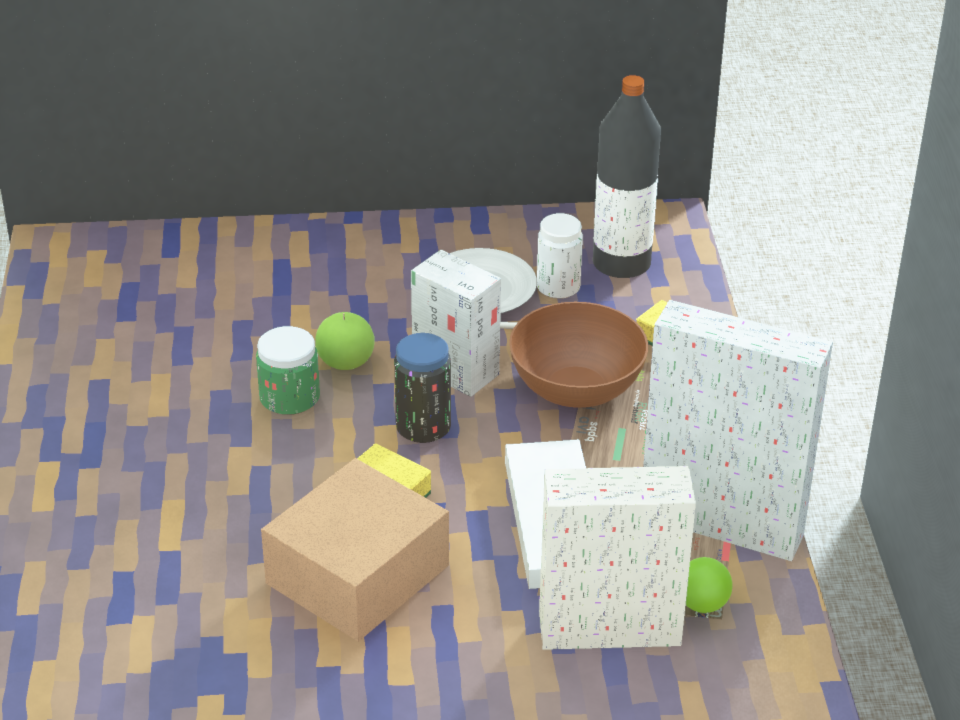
Operator: depth from camera for the box at pixel (356, 548)
In centimeters, please. No need to be exact.
Robot: The depth at the box at pixel (356, 548) is 233 centimetres.
Operator: Tell me the distance between the camera and the ball at pixel (708, 585). In centimeters, please. No need to be exact.
Robot: The z-distance from the camera to the ball at pixel (708, 585) is 233 centimetres.
Operator: Given the spot at pixel (719, 380) and the spot at pixel (22, 403), return the one farther from the camera.
Robot: Comparing how far the spot at pixel (719, 380) and the spot at pixel (22, 403) are from the camera, the farther is the spot at pixel (22, 403).
Operator: Depth reading at the spot at pixel (334, 559)? In centimeters, please. No need to be exact.
Robot: The spot at pixel (334, 559) appears at a camera distance of 231 centimetres.
Operator: How far apart are the ball at pixel (708, 585) and the jar at pixel (287, 370) in real space, point to point? In centimeters, please. No need to be exact.
Robot: Going straight from the ball at pixel (708, 585) to the jar at pixel (287, 370) covers 65 centimetres.
Operator: quick check: the spot at pixel (269, 99) or the spot at pixel (863, 434) closer to cam?
Robot: Depth-wise, of the spot at pixel (269, 99) and the spot at pixel (863, 434), the nearer is the spot at pixel (269, 99).
